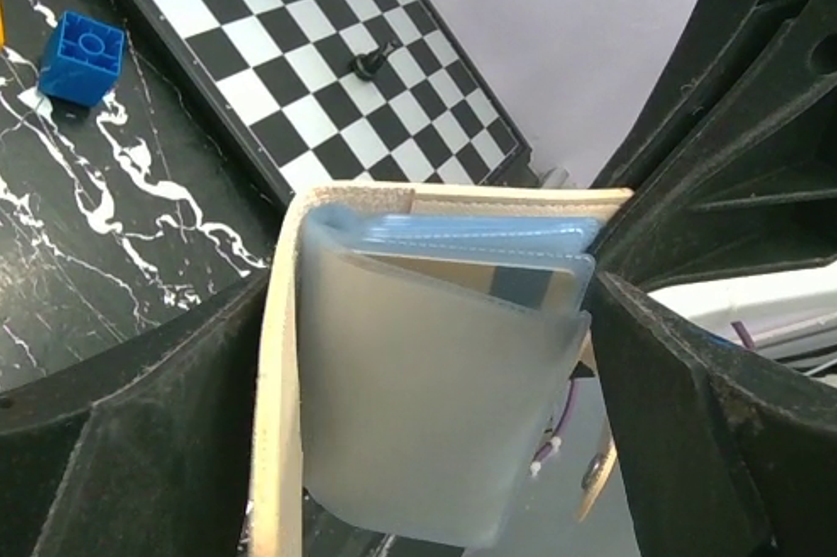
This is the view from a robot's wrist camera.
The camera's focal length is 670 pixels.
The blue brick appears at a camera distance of 364 mm.
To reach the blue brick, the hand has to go left.
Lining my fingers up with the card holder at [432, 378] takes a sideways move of 1 mm to the left.
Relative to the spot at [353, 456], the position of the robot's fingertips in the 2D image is higher.
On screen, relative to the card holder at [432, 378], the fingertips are higher.
